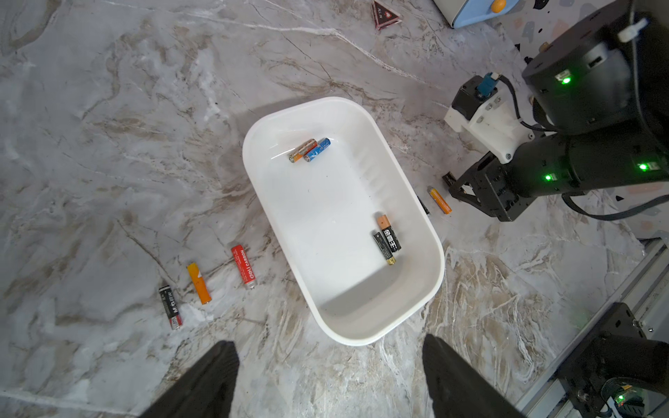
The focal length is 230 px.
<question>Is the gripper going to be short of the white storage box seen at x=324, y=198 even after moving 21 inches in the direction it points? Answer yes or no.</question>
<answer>no</answer>
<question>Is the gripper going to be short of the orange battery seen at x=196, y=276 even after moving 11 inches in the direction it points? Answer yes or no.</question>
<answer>no</answer>
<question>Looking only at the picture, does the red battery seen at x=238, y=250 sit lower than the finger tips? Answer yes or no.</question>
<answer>no</answer>
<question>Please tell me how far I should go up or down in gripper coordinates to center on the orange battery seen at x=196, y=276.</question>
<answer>3.0 inches down</answer>
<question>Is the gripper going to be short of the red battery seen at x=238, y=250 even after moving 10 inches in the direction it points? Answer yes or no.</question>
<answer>no</answer>
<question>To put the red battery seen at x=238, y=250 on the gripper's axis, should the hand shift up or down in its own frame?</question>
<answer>down</answer>
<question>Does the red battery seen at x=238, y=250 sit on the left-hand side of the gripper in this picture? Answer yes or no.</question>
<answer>yes</answer>
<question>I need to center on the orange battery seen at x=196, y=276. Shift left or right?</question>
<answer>left</answer>
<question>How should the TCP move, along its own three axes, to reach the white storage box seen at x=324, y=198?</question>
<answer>0.3 inches left, 1.3 inches down, 9.1 inches forward</answer>
